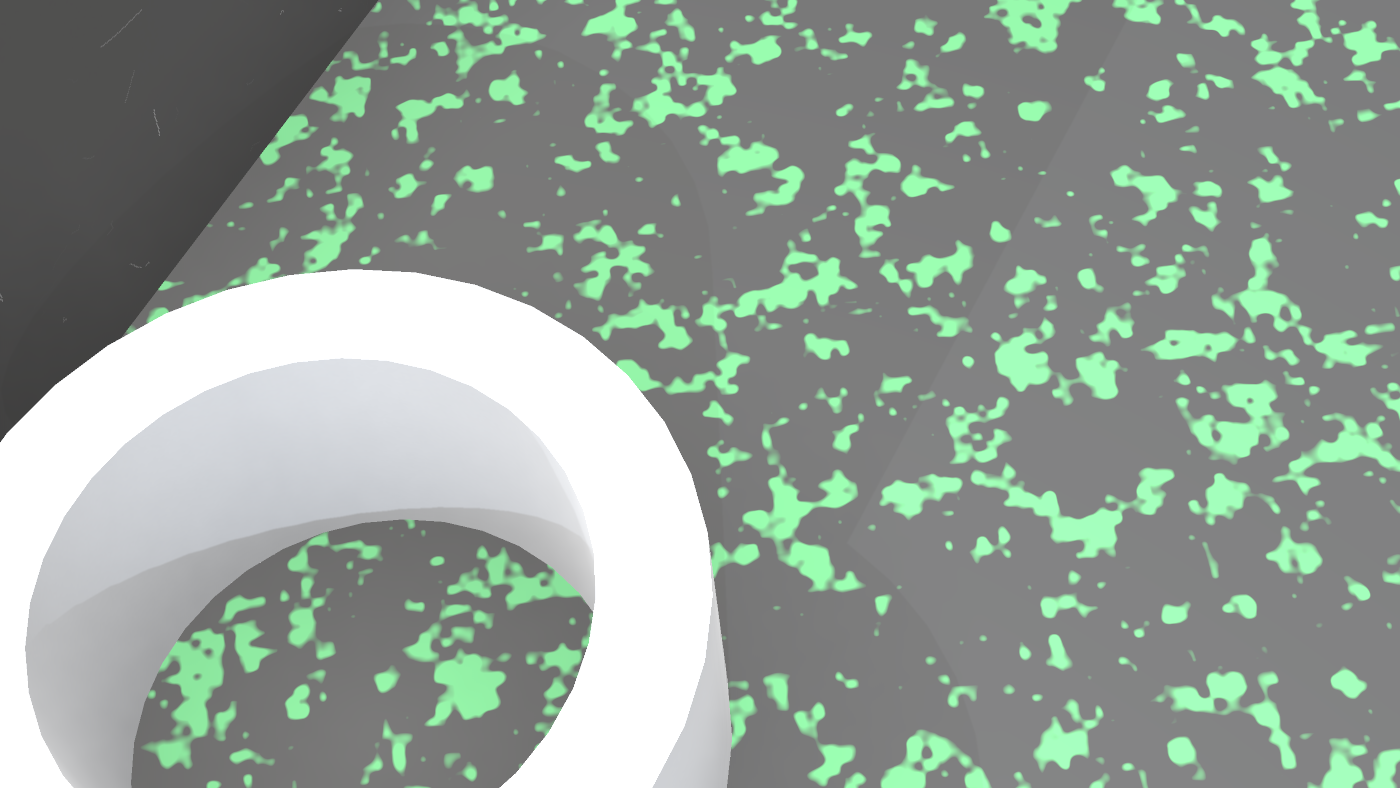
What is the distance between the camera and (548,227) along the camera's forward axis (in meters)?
0.373

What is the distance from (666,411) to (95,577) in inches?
3.77

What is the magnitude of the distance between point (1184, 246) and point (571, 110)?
0.111m

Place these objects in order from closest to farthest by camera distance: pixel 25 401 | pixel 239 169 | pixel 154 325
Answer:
1. pixel 154 325
2. pixel 25 401
3. pixel 239 169

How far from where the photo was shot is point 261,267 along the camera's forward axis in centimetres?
37.3

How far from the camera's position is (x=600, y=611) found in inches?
11.02

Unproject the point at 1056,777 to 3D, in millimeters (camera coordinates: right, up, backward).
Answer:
(52, -56, -314)

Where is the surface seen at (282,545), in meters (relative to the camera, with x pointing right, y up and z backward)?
(-0.067, -0.024, -0.342)

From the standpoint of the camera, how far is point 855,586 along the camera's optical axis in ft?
1.092

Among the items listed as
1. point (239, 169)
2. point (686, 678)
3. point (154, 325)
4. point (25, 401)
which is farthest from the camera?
point (239, 169)

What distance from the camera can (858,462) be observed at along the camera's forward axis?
34.4cm

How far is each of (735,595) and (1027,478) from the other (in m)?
0.050

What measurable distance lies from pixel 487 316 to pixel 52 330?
8.6 centimetres

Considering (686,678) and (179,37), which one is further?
(179,37)

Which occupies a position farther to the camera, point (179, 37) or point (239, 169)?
point (239, 169)

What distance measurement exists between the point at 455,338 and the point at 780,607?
0.224 feet

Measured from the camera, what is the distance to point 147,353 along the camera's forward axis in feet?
1.005

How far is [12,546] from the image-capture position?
0.291 m

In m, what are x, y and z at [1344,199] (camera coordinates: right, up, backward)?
(0.110, 0.033, -0.365)

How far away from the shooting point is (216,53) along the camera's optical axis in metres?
0.361

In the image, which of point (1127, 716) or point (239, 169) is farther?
point (239, 169)

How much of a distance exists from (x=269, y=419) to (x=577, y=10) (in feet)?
0.395

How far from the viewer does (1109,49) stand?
0.386 m
